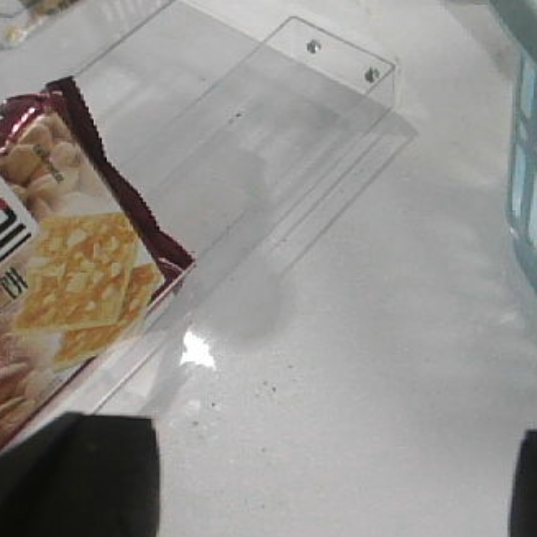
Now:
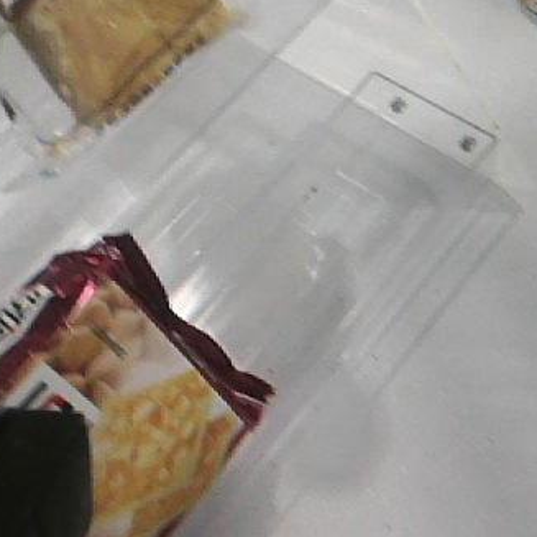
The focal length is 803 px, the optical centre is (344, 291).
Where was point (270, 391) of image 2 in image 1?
[190, 262]
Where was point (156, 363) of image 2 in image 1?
[90, 198]
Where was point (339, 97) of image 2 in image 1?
[264, 46]
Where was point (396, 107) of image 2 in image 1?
[311, 47]
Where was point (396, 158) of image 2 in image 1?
[311, 92]
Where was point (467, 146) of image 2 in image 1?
[371, 77]
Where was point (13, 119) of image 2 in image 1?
out of view
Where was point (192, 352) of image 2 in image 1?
[123, 201]
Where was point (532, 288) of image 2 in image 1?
[422, 190]
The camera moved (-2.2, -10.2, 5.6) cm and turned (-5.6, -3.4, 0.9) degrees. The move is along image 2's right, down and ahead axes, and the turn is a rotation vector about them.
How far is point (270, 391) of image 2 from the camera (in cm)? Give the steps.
In image 1: (190, 262)
Lens distortion: small
Without the rotation = (190, 262) rotated by (5.6, 3.4, -0.9) degrees = (237, 186)
Disparity in y = 186 − 391 = -205 px
Pixels from centre = 186 − 291 = -105 px
Depth = (focal length × move down − pixels from centre × move ahead) ÷ disparity = (803 × (-10.2) − (-105) × 5.6) ÷ (-205) = (-8190.6 − (-588)) ÷ (-205) = -7602.6 ÷ (-205) = 37.1 cm
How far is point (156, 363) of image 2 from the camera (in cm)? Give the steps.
In image 1: (90, 198)
Lens distortion: small
Without the rotation = (90, 198) rotated by (5.6, 3.4, -0.9) degrees = (136, 123)
Disparity in y = 123 − 363 = -240 px
Pixels from centre = 123 − 291 = -168 px
Depth = (focal length × move down − pixels from centre × move ahead) ÷ disparity = (803 × (-10.2) − (-168) × 5.6) ÷ (-240) = (-8190.6 − (-940.8)) ÷ (-240) = -7249.8 ÷ (-240) = 30.2 cm
